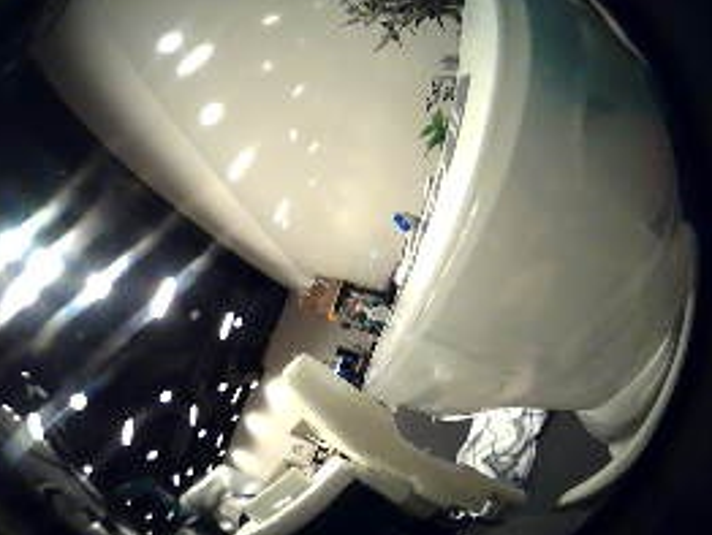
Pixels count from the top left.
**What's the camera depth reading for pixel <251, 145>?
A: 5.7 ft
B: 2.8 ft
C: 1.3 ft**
B: 2.8 ft

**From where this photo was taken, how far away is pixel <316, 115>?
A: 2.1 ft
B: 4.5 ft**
A: 2.1 ft

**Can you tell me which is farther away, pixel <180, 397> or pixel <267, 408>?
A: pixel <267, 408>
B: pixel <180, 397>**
A: pixel <267, 408>

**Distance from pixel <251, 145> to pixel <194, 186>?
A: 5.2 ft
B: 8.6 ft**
A: 5.2 ft

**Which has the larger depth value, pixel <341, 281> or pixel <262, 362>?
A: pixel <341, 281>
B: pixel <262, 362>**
B: pixel <262, 362>

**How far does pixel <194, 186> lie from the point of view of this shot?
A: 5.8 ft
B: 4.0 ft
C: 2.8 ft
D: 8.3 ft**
A: 5.8 ft

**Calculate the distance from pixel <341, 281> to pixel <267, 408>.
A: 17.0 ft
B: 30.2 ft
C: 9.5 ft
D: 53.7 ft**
A: 17.0 ft

